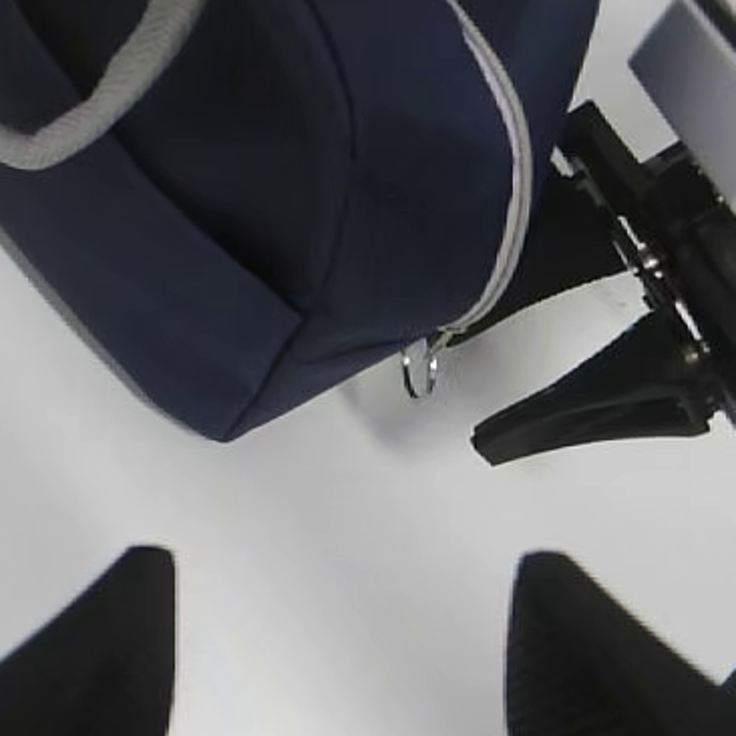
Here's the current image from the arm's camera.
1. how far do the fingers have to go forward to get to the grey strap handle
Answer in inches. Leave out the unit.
5.5
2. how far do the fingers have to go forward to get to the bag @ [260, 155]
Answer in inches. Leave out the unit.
6.1
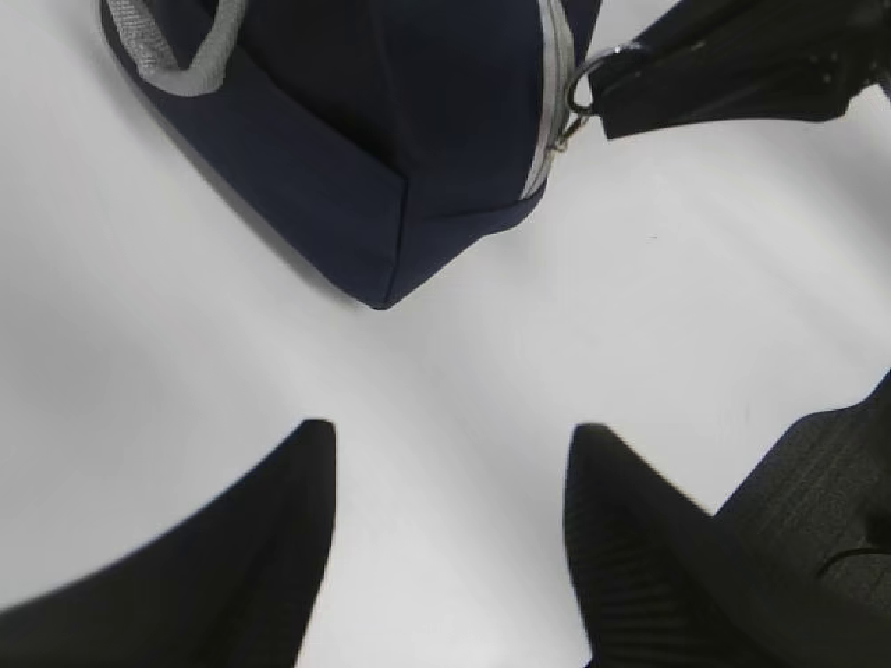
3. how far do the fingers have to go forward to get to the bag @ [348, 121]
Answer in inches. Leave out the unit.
6.3
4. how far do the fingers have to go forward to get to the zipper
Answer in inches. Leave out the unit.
5.5
